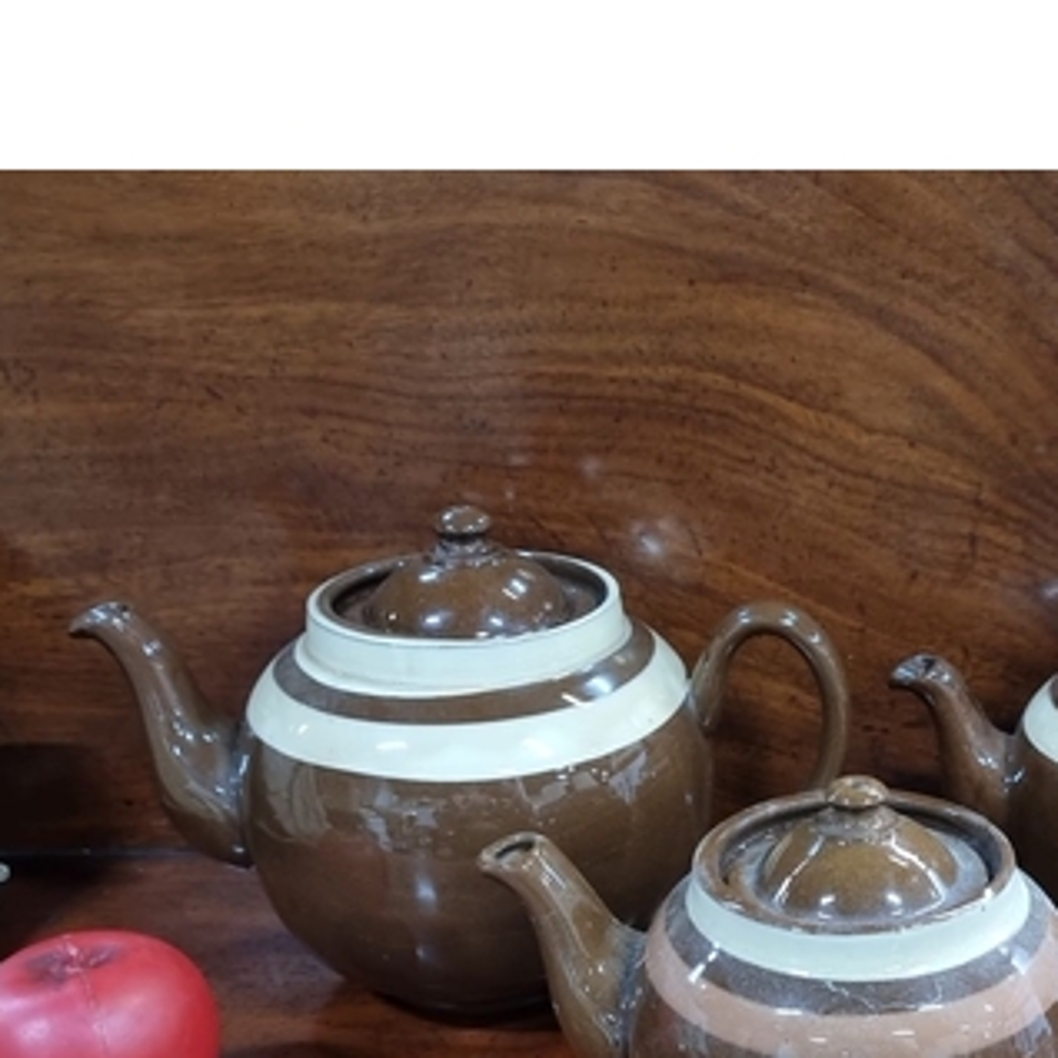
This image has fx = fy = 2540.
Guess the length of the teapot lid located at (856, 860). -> Probably 8.2 cm.
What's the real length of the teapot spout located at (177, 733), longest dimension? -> About 10.0 cm.
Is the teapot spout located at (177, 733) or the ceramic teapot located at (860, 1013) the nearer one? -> The ceramic teapot, by the look of it.
